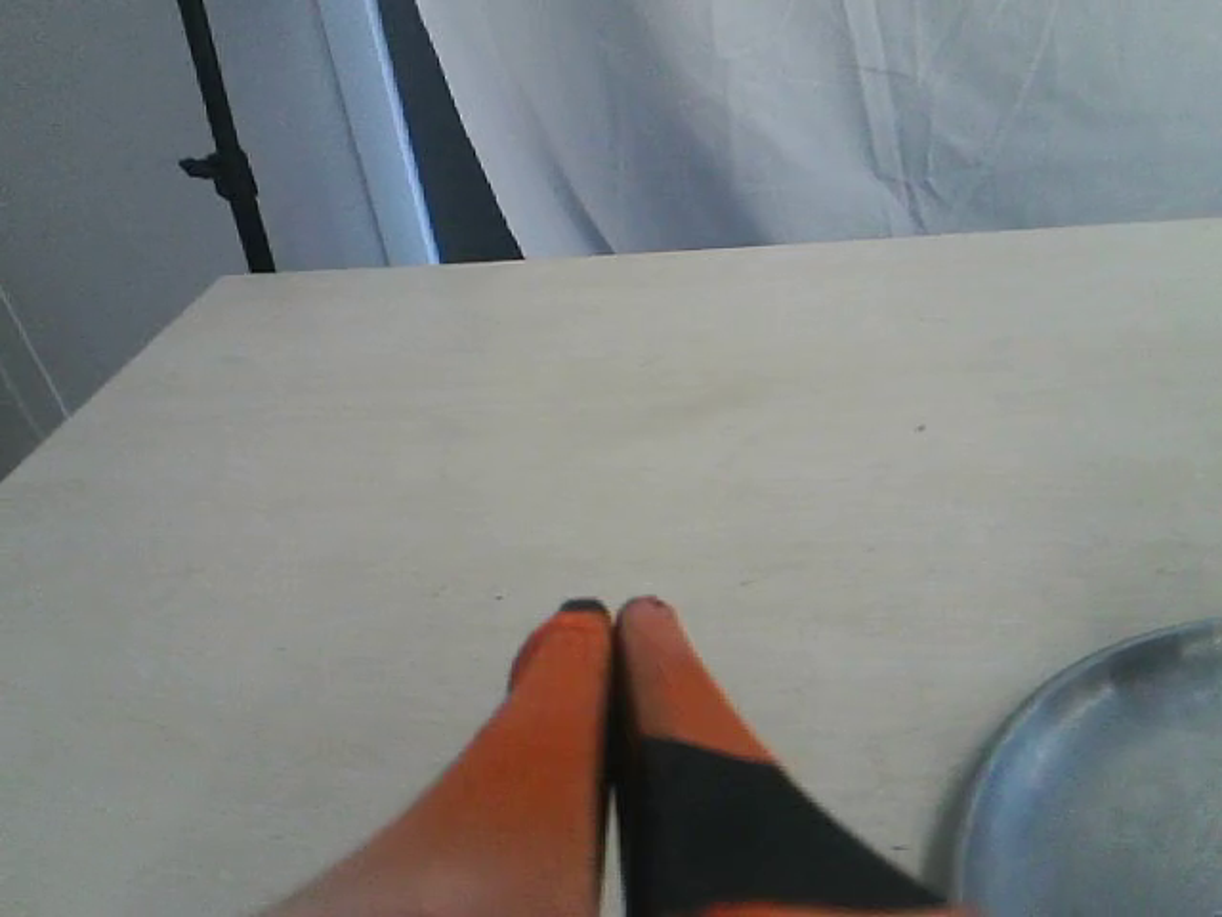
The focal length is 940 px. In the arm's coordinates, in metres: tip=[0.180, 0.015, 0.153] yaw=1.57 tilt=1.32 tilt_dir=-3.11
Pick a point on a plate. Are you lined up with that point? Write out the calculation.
Plate: pixel (1093, 816)
Going straight down, the gripper lands: below the picture
Offset right in the picture ≈ 0.116 m
Offset up in the picture ≈ 0.074 m
Picture right, in the arm's axes = (cos(yaw), sin(yaw)) = (cos(1.57), sin(1.57)) = (0.001, 1.000)
Picture up, in the arm's axes = (-sin(yaw), cos(yaw)) = (-1.000, 0.001)
Move = offset right * picture right + offset up * picture up = 0.116 * (0.001, 1.000) + 0.074 * (-1.000, 0.001) = (-0.074, 0.116) m
Goal = tip + move = (0.180, 0.015) + (-0.074, 0.116) = (0.106, 0.131) m
Distance to move = sqrt((-0.074)^2 + 0.116^2) = 0.138 m
Lined up (within 0.02 m)? 0.138 >= 0.02, so no
